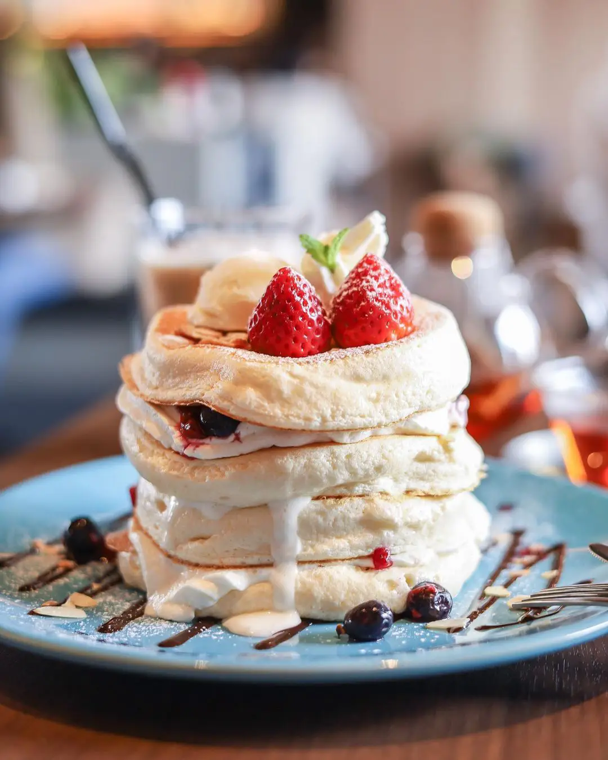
Judging from the image, the glass bottle with cap is about 117 mm long.
In the real world, the longest dimension of the top pancake at pixel (303, 381) is about 110 mm.
Edge to edge, the red strawberry at pixel (371, 305) spans 26 mm.
